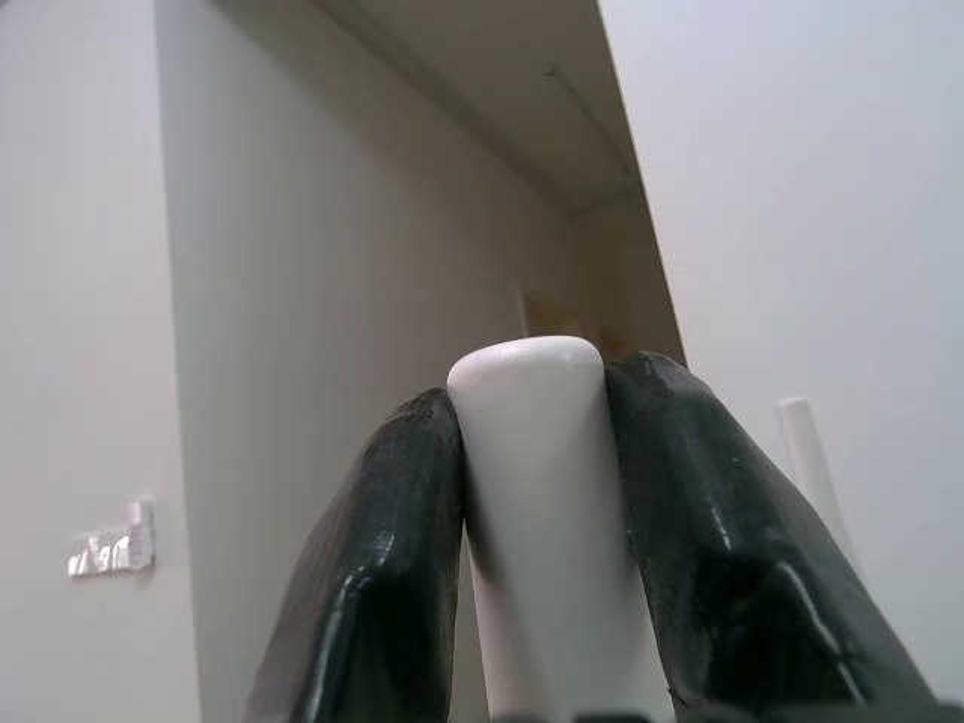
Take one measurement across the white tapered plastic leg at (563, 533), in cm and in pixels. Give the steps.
Real size ~ 2.3 cm
Edges: (473, 549), (622, 524)
Size in the image = sqrt((622 - 473)**2 + (549 - 524)**2) = 151 px
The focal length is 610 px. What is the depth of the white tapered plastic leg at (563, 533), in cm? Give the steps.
Depth = focal length * real size / size in the image = 610 * 2.3 / 151 = 9.3 cm
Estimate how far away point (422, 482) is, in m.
0.070
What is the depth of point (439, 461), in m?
0.076
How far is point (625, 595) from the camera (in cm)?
8.7
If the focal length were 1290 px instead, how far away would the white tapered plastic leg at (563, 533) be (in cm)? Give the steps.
Depth = focal length * real size / size in the image = 1290 * 2.3 / 151 = 19.6 cm
